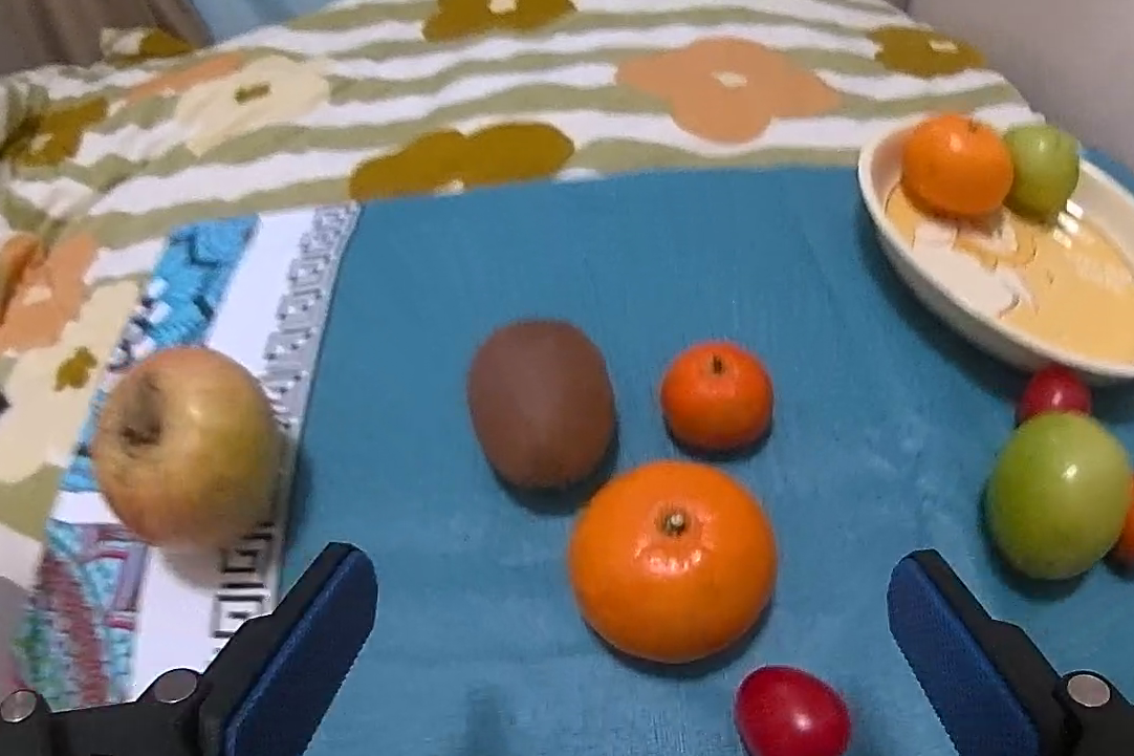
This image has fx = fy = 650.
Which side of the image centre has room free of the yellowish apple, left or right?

Right

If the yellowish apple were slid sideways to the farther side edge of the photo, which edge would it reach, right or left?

Right

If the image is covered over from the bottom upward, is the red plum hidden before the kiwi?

Yes

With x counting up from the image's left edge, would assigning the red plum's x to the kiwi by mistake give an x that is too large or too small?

Too large

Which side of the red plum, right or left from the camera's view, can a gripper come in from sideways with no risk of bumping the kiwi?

Right

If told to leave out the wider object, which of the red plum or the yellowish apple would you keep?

The red plum

